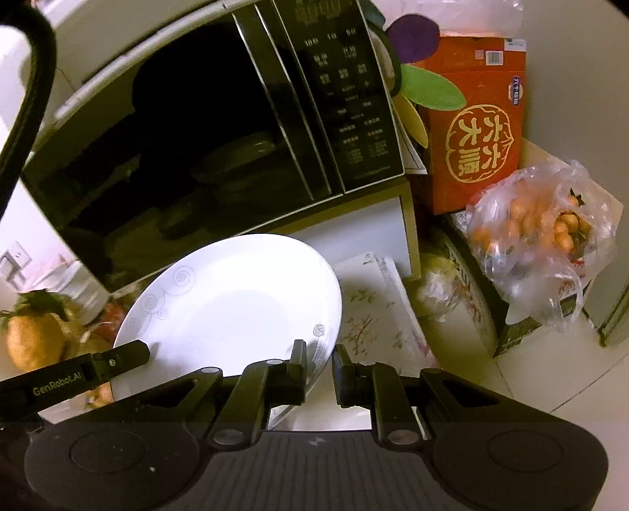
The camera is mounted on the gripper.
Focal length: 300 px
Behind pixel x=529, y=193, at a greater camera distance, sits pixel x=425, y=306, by 20.3 centimetres.
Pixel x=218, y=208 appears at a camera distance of 32.4 centimetres.
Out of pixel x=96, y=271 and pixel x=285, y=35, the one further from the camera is pixel x=96, y=271.
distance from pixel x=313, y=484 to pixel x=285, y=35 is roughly 30.3 centimetres
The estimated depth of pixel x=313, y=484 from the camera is 4.0 centimetres.
